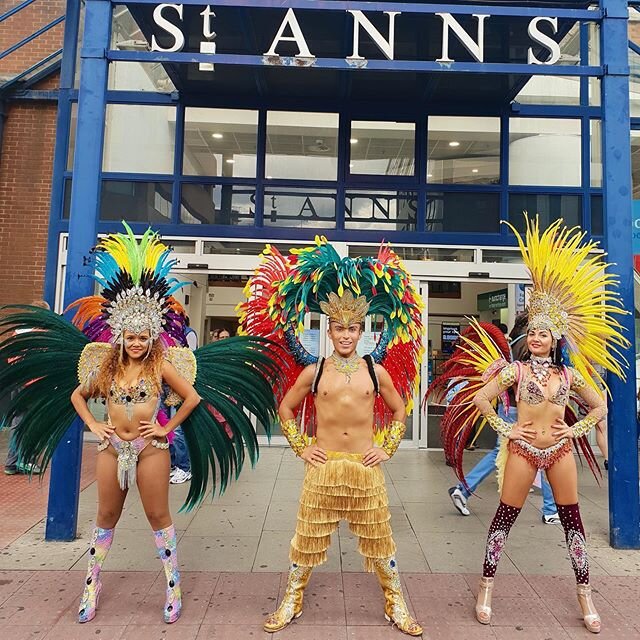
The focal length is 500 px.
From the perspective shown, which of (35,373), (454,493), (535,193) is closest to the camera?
(35,373)

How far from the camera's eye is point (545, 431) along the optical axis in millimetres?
3092

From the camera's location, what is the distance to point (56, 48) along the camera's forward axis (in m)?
8.66

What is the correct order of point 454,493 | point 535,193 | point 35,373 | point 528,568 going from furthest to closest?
point 535,193 > point 454,493 > point 528,568 > point 35,373

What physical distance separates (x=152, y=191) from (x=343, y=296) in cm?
555

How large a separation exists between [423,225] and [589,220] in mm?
2458

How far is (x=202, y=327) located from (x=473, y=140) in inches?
202

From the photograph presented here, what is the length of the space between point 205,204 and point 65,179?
216cm

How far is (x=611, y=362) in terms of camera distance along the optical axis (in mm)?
3951

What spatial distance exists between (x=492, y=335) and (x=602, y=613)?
194cm

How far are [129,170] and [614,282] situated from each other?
21.9 feet

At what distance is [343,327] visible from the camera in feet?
9.88

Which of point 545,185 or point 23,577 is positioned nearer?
point 23,577

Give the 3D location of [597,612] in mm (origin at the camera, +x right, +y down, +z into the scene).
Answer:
(1734, 1827, 3137)

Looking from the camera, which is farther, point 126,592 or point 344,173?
point 344,173

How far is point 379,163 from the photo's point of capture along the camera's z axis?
7652 millimetres

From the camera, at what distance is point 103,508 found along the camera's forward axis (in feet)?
9.83

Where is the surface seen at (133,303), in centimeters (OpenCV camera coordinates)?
(-111, -10, 299)

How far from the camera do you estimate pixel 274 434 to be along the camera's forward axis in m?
7.87

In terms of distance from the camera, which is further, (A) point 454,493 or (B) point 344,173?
(B) point 344,173

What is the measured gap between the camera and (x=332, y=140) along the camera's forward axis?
7.70 meters

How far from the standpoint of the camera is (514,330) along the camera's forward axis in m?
4.55

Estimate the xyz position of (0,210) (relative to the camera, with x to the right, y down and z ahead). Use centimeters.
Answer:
(-514, -176, 807)
